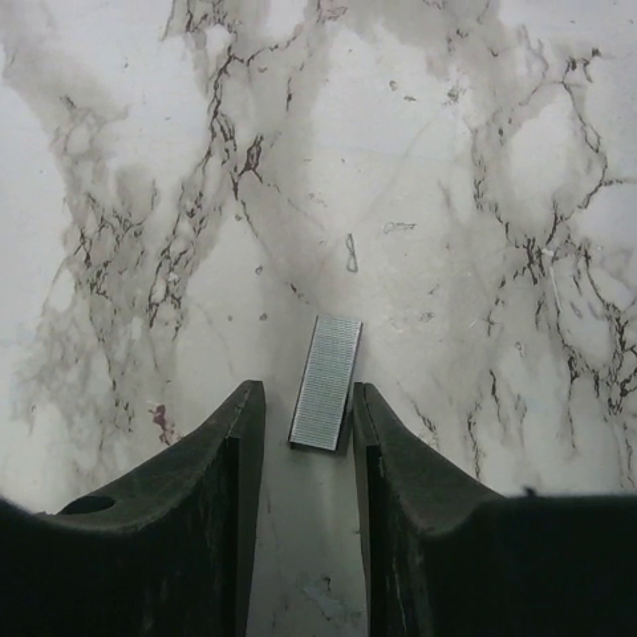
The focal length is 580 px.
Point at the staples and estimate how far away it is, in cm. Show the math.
Position in the image: (325, 382)
Endpoints: (312, 448), (342, 317)
Size in pixels = sqrt((342 - 312)^2 + (448 - 317)^2) = 134 px
Physical size ≈ 3.7 cm
Depth = focal length * physical size / size in pixels = 580 * 3.7 / 134 = 16.0 cm
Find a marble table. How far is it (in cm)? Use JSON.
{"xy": [510, 159], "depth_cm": 18.1}
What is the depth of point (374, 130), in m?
0.186
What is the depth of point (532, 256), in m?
0.168
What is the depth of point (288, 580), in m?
0.138
